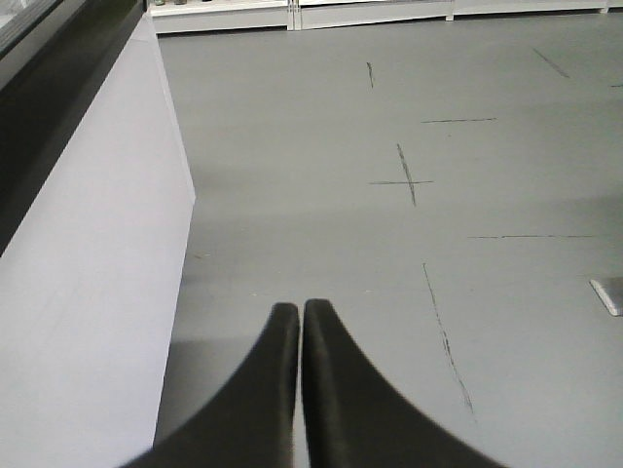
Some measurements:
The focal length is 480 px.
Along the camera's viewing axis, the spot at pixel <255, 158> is 183 centimetres out.
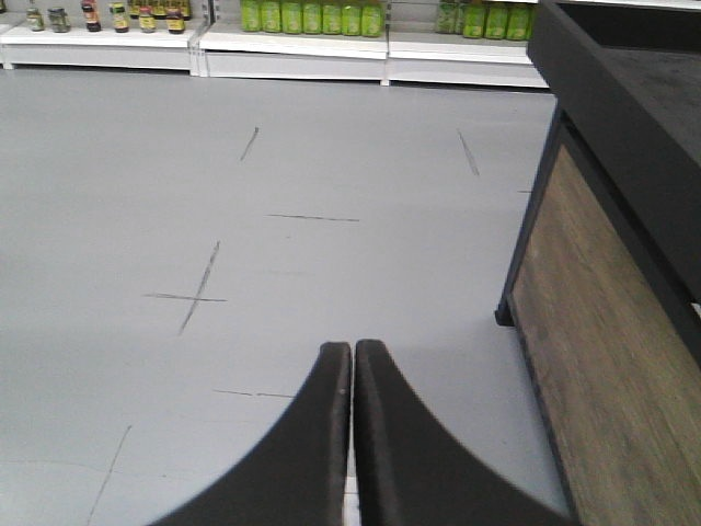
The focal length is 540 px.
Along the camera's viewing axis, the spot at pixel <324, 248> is 165 centimetres out.
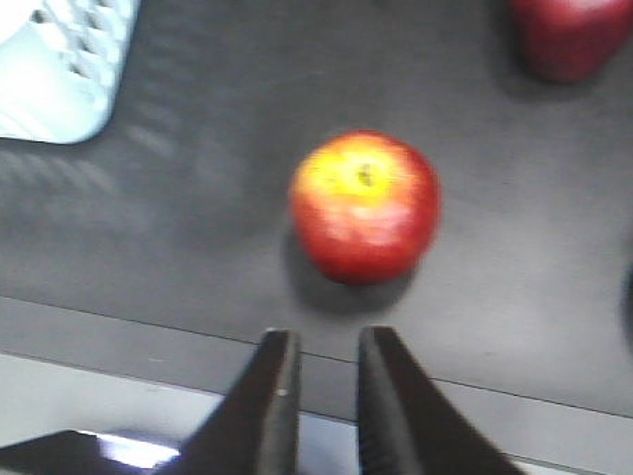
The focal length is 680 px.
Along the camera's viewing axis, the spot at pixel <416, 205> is 33 centimetres out.
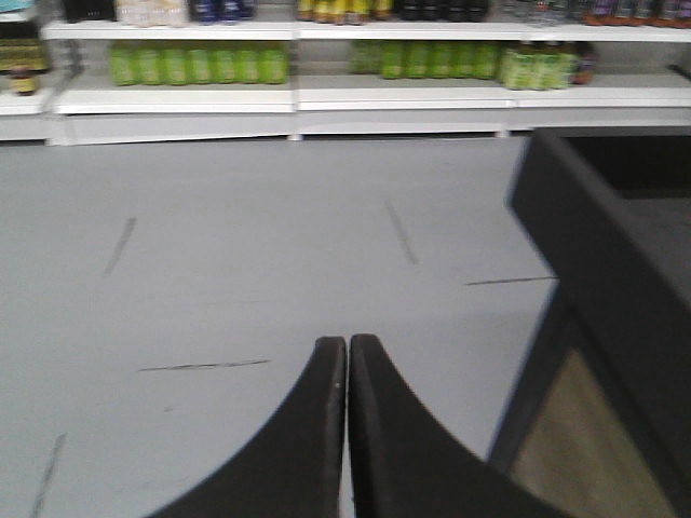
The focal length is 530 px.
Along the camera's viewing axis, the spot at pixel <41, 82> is 225 centimetres out.
